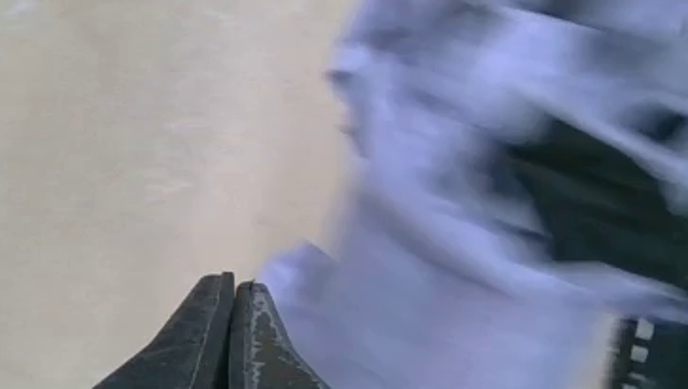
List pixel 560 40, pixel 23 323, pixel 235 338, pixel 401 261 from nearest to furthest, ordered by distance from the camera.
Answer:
pixel 235 338
pixel 560 40
pixel 401 261
pixel 23 323

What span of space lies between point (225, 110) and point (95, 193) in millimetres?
80

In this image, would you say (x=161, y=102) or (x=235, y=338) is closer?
(x=235, y=338)

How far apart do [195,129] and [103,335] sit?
11.5 centimetres

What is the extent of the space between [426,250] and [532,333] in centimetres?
2.5

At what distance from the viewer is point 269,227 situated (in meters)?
0.427

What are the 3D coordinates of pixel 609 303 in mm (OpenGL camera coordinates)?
(49, -20, -159)

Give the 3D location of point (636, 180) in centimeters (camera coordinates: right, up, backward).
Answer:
(5.1, 0.3, -15.0)

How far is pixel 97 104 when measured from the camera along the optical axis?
412 mm

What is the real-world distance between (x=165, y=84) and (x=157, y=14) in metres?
0.038

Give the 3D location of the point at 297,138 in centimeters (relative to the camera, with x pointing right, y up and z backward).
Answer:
(-2.6, 3.0, -43.2)

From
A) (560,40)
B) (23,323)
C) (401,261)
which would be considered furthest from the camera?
(23,323)

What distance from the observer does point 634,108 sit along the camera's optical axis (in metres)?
0.143

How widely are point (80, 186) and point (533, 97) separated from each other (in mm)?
310

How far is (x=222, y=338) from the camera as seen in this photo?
110mm

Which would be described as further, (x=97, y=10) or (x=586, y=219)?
(x=97, y=10)

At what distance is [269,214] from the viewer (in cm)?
42.7

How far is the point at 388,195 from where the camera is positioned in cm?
16.1

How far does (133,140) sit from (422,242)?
0.937 feet

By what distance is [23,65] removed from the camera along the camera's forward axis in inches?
15.96

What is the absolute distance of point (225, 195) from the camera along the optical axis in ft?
1.388

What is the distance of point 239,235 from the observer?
16.65 inches

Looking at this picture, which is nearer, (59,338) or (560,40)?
(560,40)
